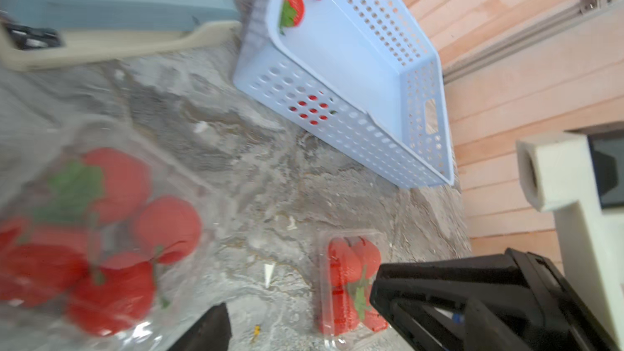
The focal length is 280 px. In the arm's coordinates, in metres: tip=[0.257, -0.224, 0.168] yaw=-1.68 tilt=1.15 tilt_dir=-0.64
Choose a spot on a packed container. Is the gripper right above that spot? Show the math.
Packed container: pixel (353, 251)
Going straight down, the gripper lands at: (174, 306)
Error right in the picture ≈ 0.152 m
Error up in the picture ≈ 0.045 m
Picture right, in the arm's axes = (cos(yaw), sin(yaw)) = (cos(-1.68), sin(-1.68)) = (-0.109, -0.994)
Picture up, in the arm's axes = (-sin(yaw), cos(yaw)) = (0.994, -0.109)
Move = error right × picture right + error up × picture up = 0.152 × (-0.109, -0.994) + 0.045 × (0.994, -0.109) = (0.028, -0.156) m
New position = tip + move = (0.257, -0.224) + (0.028, -0.156) = (0.285, -0.380) m
Distance to move = √(0.028² + (-0.156)²) = 0.158 m
Lined up (within 0.02 m)? 0.158 ≥ 0.02, so no
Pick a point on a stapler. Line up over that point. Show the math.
Stapler: pixel (80, 0)
Going straight down, the gripper lands at: (174, 306)
Error right in the picture ≈ -0.097 m
Error up in the picture ≈ 0.132 m
Picture right, in the arm's axes = (cos(yaw), sin(yaw)) = (cos(-1.68), sin(-1.68)) = (-0.109, -0.994)
Picture up, in the arm's axes = (-sin(yaw), cos(yaw)) = (0.994, -0.109)
Move = error right × picture right + error up × picture up = -0.097 × (-0.109, -0.994) + 0.132 × (0.994, -0.109) = (0.142, 0.082) m
New position = tip + move = (0.257, -0.224) + (0.142, 0.082) = (0.399, -0.142) m
Distance to move = √(0.142² + 0.082²) = 0.164 m
Lined up to begin with (within 0.02 m)? 0.164 ≥ 0.02, so no
